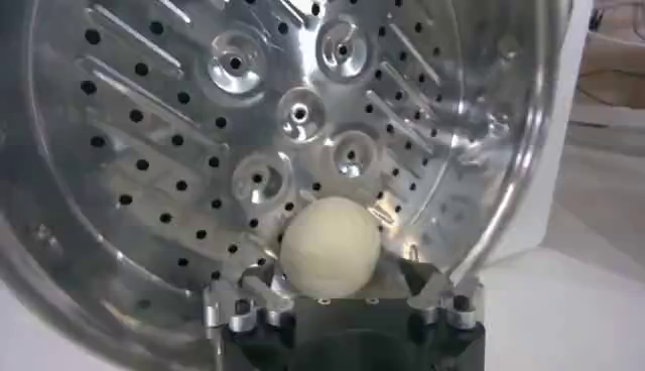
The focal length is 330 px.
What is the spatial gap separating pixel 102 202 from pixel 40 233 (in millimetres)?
37

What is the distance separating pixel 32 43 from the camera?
146mm

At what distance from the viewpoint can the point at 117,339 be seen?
0.147 metres

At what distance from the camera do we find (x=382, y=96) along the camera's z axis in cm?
23.9

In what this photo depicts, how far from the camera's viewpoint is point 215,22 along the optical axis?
0.593 ft

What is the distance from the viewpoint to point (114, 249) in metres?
0.187

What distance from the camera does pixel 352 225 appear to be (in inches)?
8.79

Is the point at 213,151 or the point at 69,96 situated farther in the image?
the point at 213,151

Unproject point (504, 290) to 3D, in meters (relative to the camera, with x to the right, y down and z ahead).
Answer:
(0.294, 0.164, 0.533)

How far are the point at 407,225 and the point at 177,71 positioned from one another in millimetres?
204

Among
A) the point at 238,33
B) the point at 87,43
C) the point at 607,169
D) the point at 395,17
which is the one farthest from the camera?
the point at 607,169

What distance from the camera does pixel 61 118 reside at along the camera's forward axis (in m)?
0.161

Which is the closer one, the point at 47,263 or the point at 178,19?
the point at 47,263

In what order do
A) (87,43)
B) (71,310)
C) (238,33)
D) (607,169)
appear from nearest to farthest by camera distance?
(71,310), (87,43), (238,33), (607,169)

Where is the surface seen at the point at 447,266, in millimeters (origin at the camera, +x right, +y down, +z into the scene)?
(89, 55, 236)

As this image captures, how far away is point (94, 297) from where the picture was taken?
160 mm

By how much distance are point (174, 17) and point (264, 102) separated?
0.065 meters

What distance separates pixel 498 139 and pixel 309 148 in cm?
13.4

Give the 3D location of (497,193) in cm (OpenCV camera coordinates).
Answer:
(12.2, 0.2, 23.2)

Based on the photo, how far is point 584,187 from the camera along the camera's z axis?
878mm

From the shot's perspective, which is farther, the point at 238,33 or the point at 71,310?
the point at 238,33

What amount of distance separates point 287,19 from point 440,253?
194 mm
